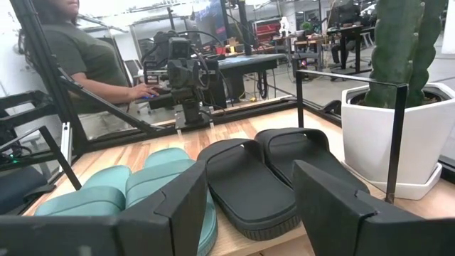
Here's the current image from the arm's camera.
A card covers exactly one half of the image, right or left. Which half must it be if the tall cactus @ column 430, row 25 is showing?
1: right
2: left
2
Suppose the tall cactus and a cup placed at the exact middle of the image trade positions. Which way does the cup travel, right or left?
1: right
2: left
1
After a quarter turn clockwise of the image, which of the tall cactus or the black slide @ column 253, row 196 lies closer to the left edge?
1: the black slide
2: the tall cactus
1
